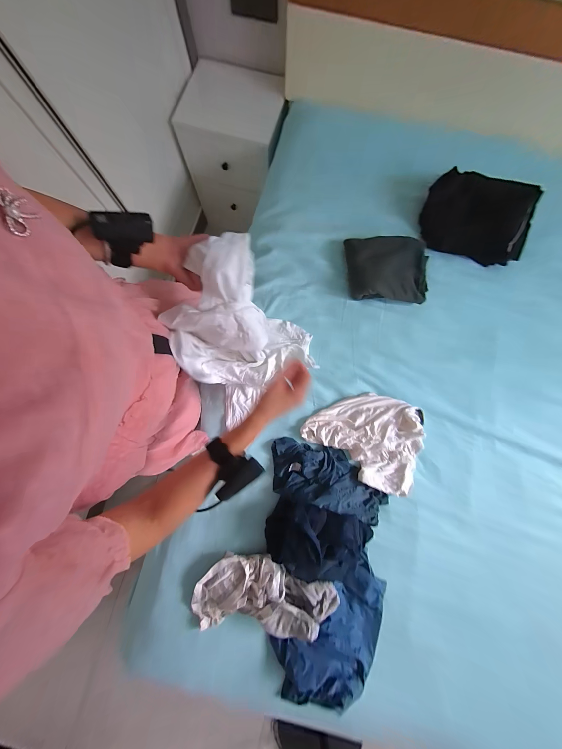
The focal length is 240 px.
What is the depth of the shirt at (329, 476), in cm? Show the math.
Edges: (272, 459), (388, 498)
Real size ≈ 33.5 cm
Size in the image = sqrt((388 - 272)^2 + (498 - 459)^2) = 122 px
Distance = focal length * real size / size in the image = 240 * 33.5 / 122 = 65.9 cm
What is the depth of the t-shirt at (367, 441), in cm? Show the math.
Edges: (300, 428), (413, 478)
Real size ≈ 35.8 cm
Size in the image = sqrt((413 - 300)^2 + (478 - 428)^2) = 124 px
Distance = focal length * real size / size in the image = 240 * 35.8 / 124 = 69.3 cm
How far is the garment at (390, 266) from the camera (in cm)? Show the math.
Edges: (347, 270), (426, 270)
Real size ≈ 25.4 cm
Size in the image = 426 - 347 = 79 px
Distance = focal length * real size / size in the image = 240 * 25.4 / 79 = 77.2 cm
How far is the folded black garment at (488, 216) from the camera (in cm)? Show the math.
Edges: (425, 199), (528, 231)
Real size ≈ 36.1 cm
Size in the image = sqrt((528 - 425)^2 + (231 - 199)^2) = 108 px
Distance = focal length * real size / size in the image = 240 * 36.1 / 108 = 80.2 cm
